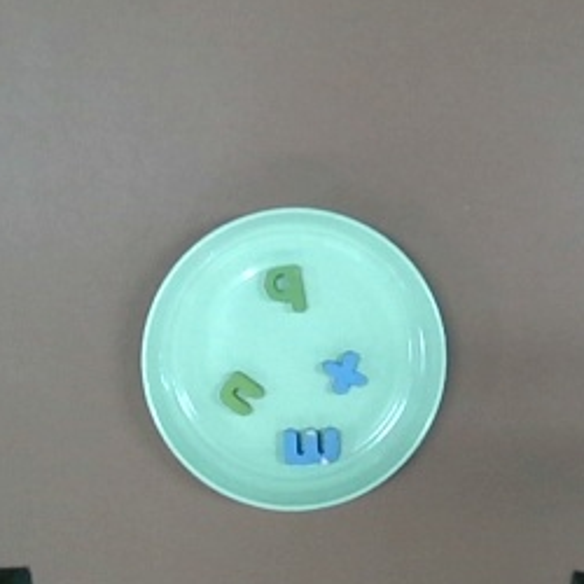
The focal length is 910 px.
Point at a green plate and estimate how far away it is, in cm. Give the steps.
Location: (295, 358)
Edges: (143, 359), (445, 359)
Size in the image = 445 - 143 = 302 px
Physical size ≈ 19.8 cm
Distance = focal length · physical size / size in the image = 910 · 19.8 / 302 = 59.7 cm
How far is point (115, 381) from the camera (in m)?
0.609
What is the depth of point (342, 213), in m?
0.619
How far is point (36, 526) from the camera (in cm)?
60.9
